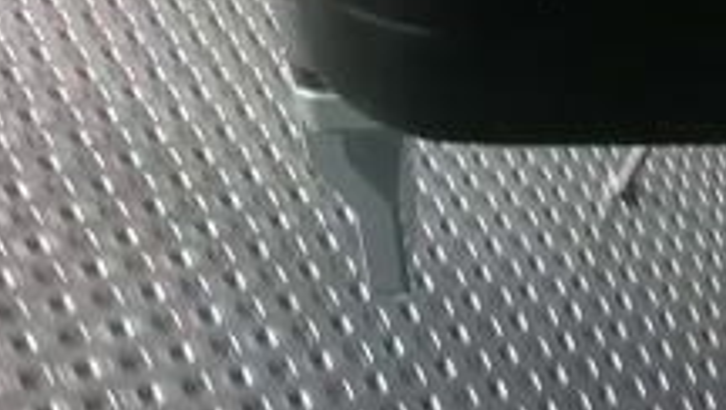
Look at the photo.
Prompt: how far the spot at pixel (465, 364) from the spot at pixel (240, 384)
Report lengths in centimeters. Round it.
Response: about 8 centimeters

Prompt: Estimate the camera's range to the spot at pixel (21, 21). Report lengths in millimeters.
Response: about 455 millimeters

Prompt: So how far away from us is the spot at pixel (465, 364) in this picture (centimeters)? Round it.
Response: about 36 centimeters

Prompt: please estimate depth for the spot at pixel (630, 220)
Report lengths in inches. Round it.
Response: about 18 inches

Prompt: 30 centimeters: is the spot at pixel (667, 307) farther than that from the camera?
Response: yes

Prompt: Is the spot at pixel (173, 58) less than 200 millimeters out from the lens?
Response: no

